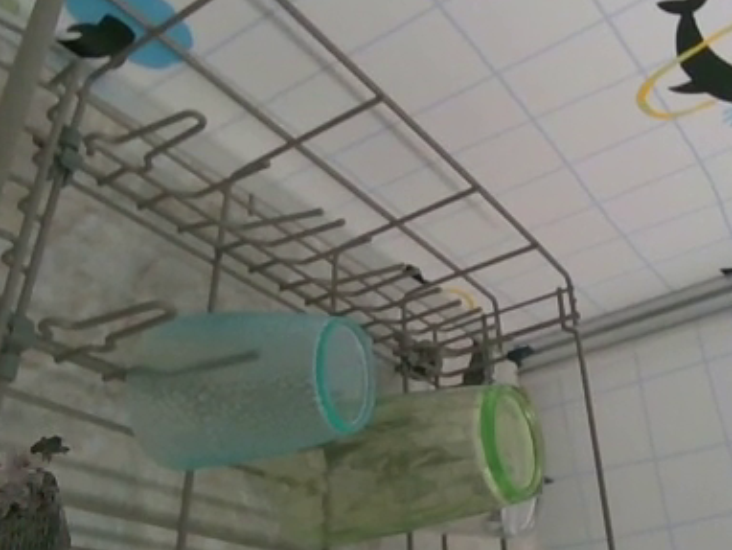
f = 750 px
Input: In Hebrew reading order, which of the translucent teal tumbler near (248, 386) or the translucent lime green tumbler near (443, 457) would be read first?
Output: The translucent lime green tumbler.
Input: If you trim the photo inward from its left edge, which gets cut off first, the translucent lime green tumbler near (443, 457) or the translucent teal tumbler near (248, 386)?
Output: The translucent teal tumbler.
